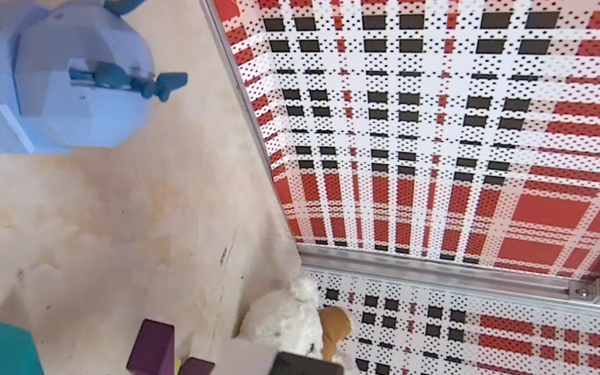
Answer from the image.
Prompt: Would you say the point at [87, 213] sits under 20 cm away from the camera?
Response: no

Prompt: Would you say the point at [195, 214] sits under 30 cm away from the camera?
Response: no

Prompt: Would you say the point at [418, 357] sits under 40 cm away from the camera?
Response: no

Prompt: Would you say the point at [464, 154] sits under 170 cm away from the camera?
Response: yes

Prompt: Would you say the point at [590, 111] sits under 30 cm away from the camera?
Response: no

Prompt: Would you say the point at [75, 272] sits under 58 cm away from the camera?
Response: yes

